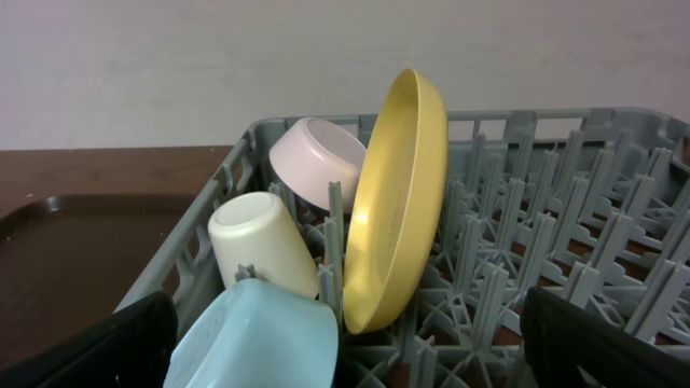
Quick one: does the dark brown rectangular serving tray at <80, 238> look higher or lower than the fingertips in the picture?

higher

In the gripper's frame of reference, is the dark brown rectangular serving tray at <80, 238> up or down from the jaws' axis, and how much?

0.148 metres down

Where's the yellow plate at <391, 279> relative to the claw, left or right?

right

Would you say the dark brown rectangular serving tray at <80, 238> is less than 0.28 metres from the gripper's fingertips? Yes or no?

no

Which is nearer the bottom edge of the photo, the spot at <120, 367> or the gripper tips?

the spot at <120, 367>

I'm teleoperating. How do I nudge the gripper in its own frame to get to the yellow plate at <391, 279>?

0.024 metres right, 0.039 metres down, 0.066 metres forward

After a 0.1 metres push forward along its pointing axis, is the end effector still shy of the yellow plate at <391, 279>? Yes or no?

no

